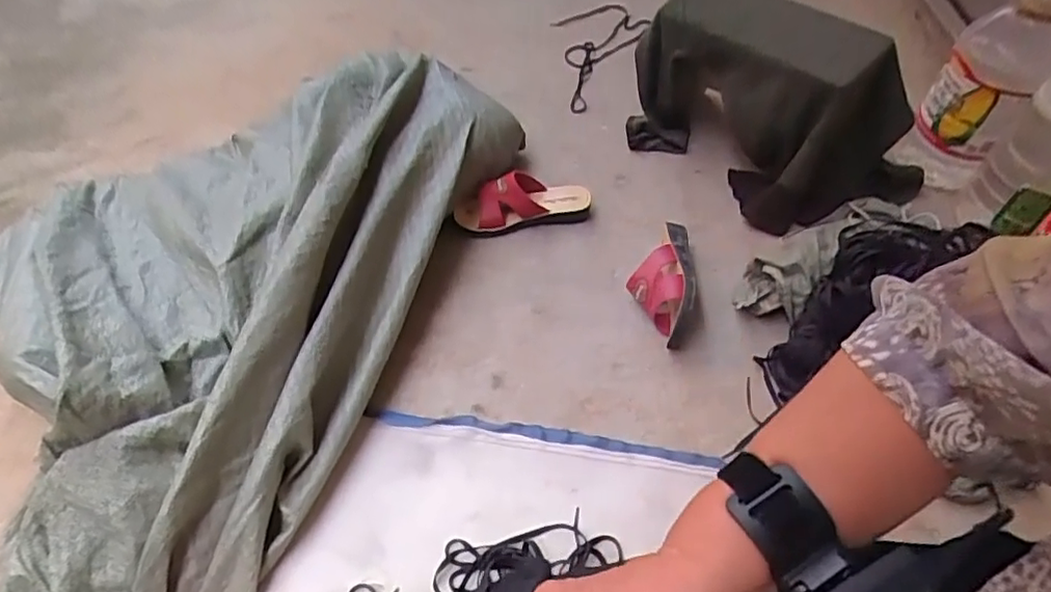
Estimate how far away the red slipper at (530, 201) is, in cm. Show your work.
Opposite edges: (452, 214), (590, 192)
Physical size parallel to the image plane ≈ 23.8 cm
Size in pixels = √((590 − 452)² + (214 − 192)²) = 140 px
Focal length ≈ 630 px
Distance = focal length × physical size / size in pixels = 630 × 23.8 / 140 = 107.1 cm
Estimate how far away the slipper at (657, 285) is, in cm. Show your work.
Opposite edges: (667, 222), (672, 348)
Physical size parallel to the image plane ≈ 19.2 cm
Size in pixels = √((672 − 667)² + (348 − 222)²) = 126 px
Distance = focal length × physical size / size in pixels = 630 × 19.2 / 126 = 96.0 cm
